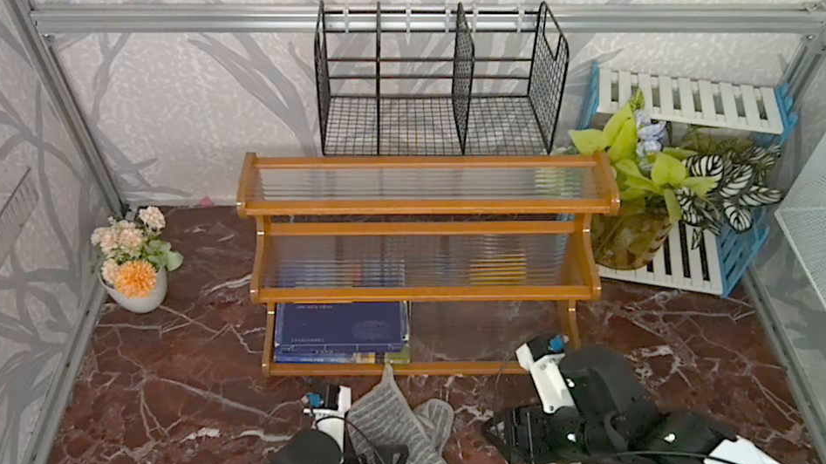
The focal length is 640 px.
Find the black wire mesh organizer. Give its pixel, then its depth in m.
(392, 81), 1.073 m
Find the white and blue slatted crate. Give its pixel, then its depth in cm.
(763, 116), 97.5 cm
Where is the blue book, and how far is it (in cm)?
(378, 333), 99.5 cm
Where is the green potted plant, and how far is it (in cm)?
(663, 183), 92.7 cm
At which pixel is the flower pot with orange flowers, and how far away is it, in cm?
(134, 262), 99.3 cm
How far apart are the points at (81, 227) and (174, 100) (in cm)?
28.5
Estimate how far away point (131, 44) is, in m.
1.011
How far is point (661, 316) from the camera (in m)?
1.073
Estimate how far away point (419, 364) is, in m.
0.998
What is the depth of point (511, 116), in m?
1.100
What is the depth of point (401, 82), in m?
1.073
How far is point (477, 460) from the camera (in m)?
0.911
